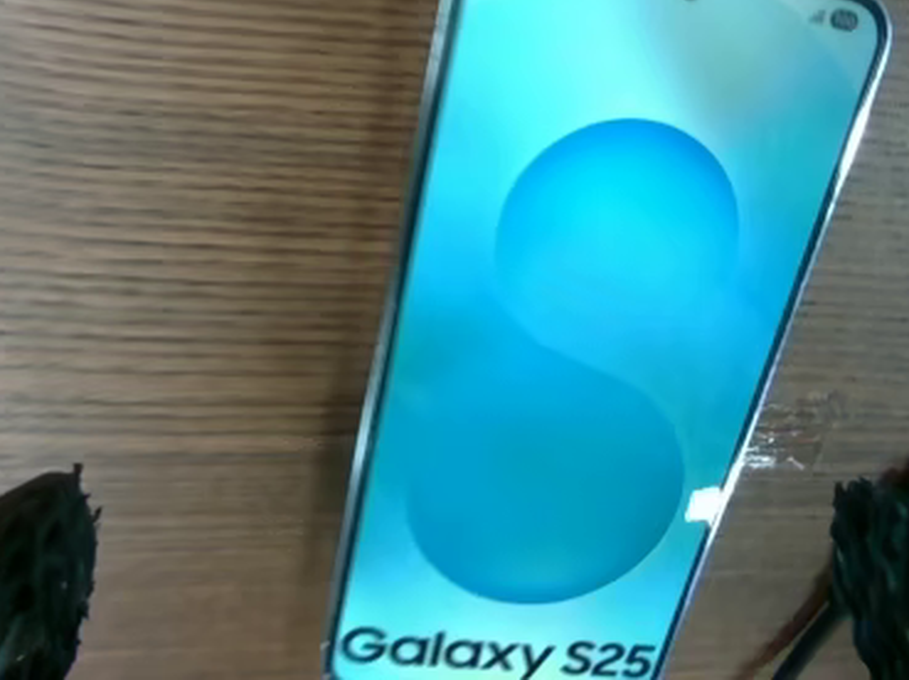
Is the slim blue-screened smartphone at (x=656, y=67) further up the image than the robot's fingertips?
Yes

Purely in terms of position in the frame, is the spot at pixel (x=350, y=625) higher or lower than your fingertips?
Lower

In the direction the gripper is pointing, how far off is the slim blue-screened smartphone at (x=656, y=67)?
0.052 m

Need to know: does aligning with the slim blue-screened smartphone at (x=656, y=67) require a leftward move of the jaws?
No

